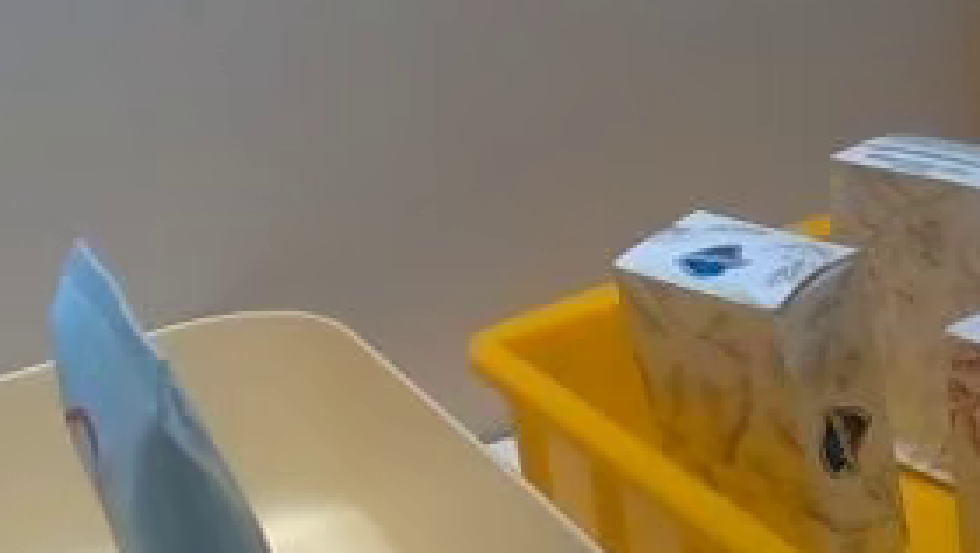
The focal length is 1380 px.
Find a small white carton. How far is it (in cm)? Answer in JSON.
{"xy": [747, 313], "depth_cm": 34.2}
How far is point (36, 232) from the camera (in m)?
0.43
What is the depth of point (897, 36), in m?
0.54
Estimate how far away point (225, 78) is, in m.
0.44
